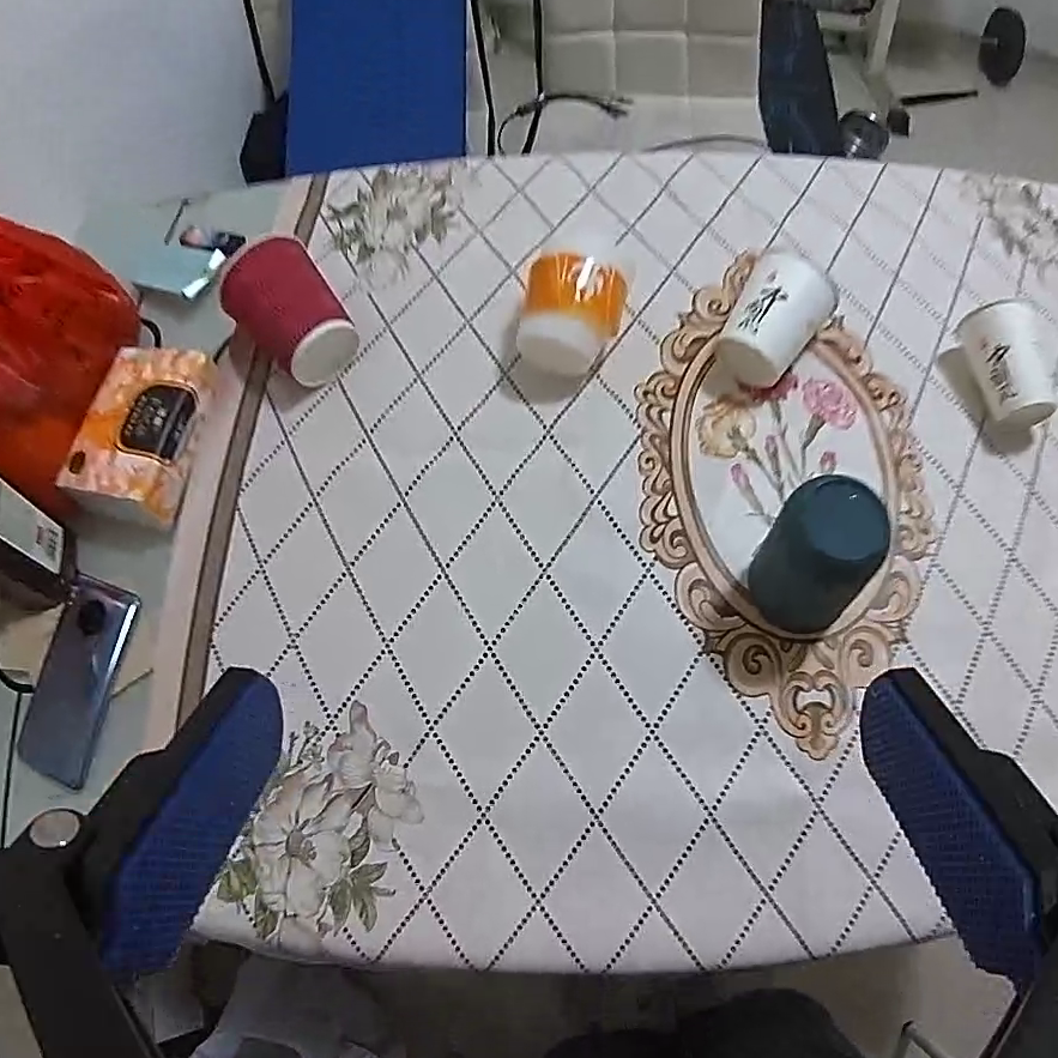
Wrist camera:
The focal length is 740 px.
Question: If someone looked at this image through the back of the sheet, on which side of the phone would they see the maroon cup at (x=288, y=309), left or right?
A. left B. right
Answer: A. left

Question: If the phone and the maroon cup at (x=288, y=309) were packed into a tray keeping their left-to-right order from the photo, which end would the phone go in, left or right?
A. right B. left
Answer: B. left

Question: To tow the orange cup at (x=569, y=313) over to the dark teal cup at (x=817, y=555), which way should the robot drag it, left or right?
A. right B. left
Answer: A. right

Question: In image pixels, stepping by dx = x of the dark teal cup at (x=817, y=555) minus x of the orange cup at (x=569, y=313) moves you which way, left or right?
A. left B. right
Answer: B. right

Question: If I add a logo on one half, which half keeps it off the part of the orange box at (x=138, y=421), right or left?
A. right B. left
Answer: A. right

